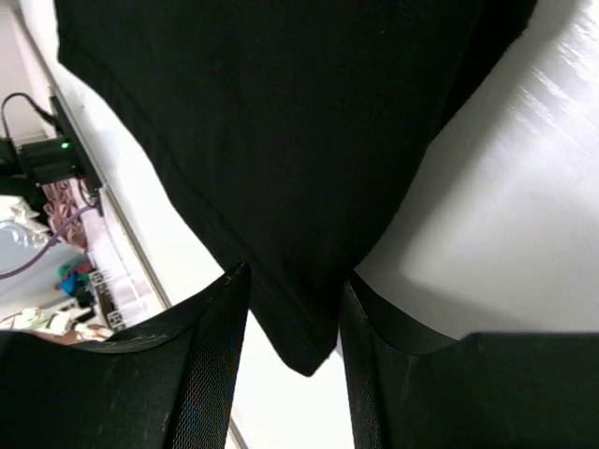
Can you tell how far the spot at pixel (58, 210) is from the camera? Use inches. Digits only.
31.9

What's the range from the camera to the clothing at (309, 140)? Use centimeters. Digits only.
12.3

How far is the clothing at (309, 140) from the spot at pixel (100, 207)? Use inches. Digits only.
20.0

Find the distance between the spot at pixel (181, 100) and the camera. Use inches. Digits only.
7.3

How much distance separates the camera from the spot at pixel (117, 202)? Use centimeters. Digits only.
46.1

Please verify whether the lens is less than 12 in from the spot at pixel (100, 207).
no

